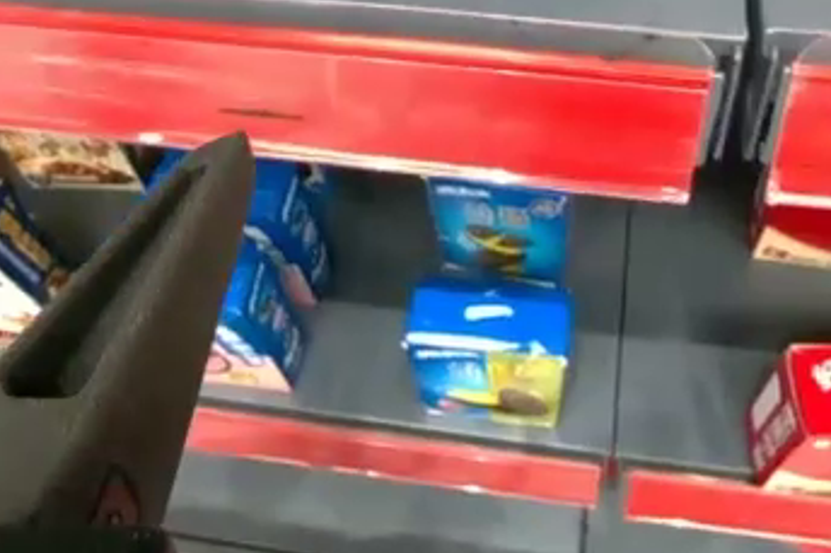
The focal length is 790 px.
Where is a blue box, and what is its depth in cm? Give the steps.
Location: (489, 329)
Edge pixels: (404, 336), (569, 361)
Apparent size = √((569 − 404)² + (361 − 336)²) = 167 px
Real size ≈ 10.0 cm
Distance = focal length × real size / apparent size = 790 × 10.0 / 167 = 47.3 cm
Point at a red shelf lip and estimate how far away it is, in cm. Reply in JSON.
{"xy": [242, 435], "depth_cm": 59.4}
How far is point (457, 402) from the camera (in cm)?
55.4
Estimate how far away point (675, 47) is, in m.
0.206
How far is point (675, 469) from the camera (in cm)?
55.9
